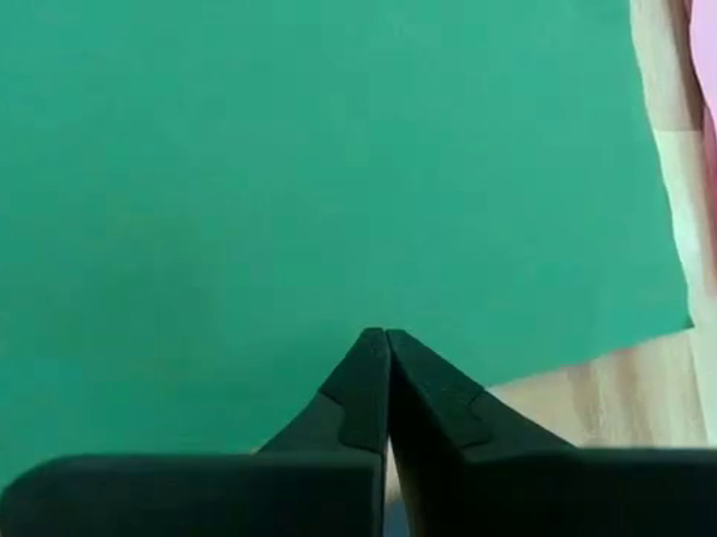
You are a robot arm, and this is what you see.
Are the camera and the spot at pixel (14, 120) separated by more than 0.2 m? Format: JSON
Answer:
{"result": false}
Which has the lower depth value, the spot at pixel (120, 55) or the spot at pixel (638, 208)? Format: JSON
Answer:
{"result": "spot at pixel (120, 55)"}
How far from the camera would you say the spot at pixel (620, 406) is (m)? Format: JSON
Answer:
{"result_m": 0.168}
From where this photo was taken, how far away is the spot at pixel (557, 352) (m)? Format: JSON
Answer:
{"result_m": 0.160}
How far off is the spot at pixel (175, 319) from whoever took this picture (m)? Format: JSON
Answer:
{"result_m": 0.116}
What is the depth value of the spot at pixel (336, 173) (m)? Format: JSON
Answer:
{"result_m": 0.137}
